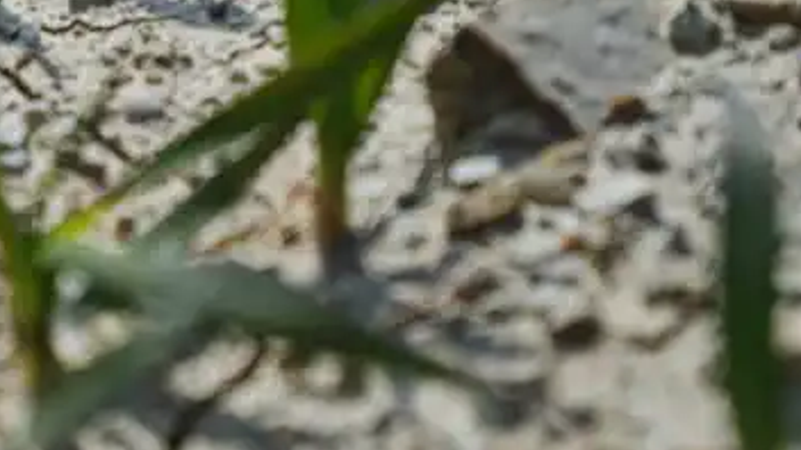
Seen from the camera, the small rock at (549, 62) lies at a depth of 63.6 centimetres.
